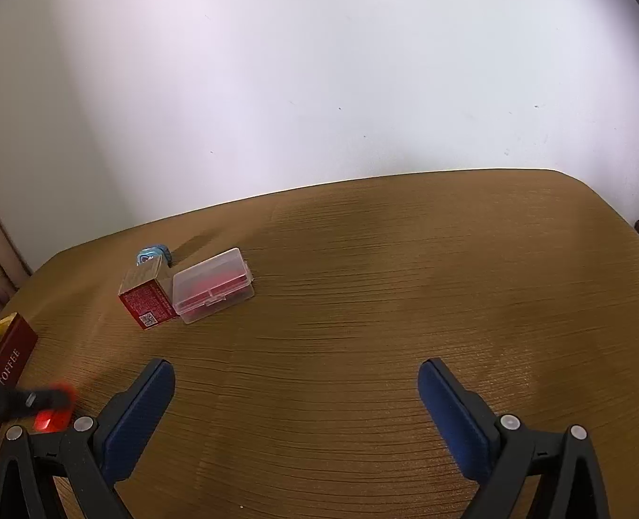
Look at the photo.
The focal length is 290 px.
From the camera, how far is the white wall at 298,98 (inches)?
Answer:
The scene depth at the white wall at 298,98 is 13.7 inches.
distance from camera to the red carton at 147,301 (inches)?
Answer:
The z-distance from the camera to the red carton at 147,301 is 8.8 inches.
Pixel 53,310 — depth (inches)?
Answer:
Pixel 53,310 lies at roughly 12.0 inches from the camera.
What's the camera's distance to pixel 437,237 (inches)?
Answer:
From where the picture was taken, pixel 437,237 is about 10.1 inches away.
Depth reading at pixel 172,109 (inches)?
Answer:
Along the camera's viewing axis, pixel 172,109 is 14.2 inches out.
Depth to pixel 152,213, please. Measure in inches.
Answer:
The camera sees pixel 152,213 at a depth of 18.9 inches.
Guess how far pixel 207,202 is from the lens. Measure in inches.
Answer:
The depth of pixel 207,202 is 18.0 inches.
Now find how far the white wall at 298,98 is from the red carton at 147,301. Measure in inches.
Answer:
From the red carton at 147,301 to the white wall at 298,98 it is 12.1 inches.
